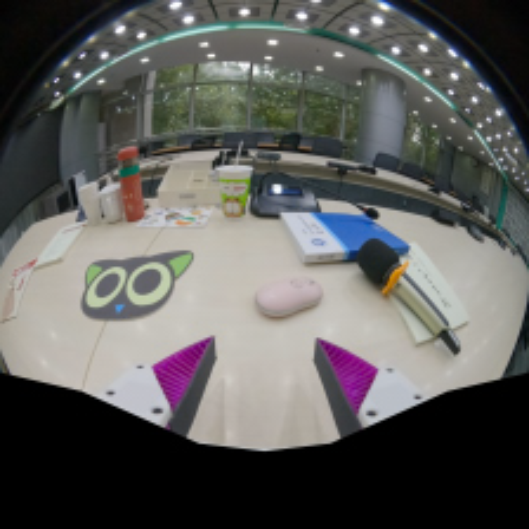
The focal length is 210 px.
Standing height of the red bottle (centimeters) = 20.4
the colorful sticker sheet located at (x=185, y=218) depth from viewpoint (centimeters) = 52.8
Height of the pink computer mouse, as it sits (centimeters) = 3.0
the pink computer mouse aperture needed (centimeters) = 5.1
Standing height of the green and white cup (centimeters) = 13.1
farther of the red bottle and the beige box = beige box
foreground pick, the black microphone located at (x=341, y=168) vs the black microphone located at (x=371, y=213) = black microphone located at (x=371, y=213)
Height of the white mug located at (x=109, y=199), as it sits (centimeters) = 10.9
